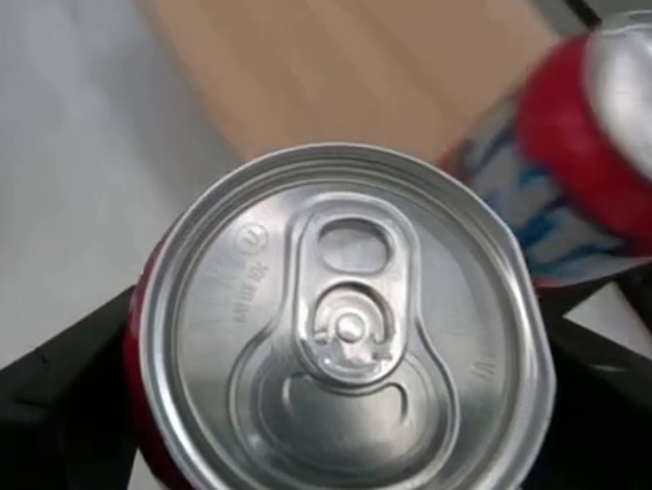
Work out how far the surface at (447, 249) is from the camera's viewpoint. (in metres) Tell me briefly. The surface at (447, 249) lies at roughly 0.080 m from the camera.
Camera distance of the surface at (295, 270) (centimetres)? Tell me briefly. From where the picture was taken, the surface at (295, 270) is about 7.5 cm away.
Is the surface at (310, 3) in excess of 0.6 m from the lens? no
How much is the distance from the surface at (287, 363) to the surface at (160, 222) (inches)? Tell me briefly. The real-world distance between the surface at (287, 363) and the surface at (160, 222) is approximately 12.7 in.
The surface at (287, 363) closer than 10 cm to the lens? yes
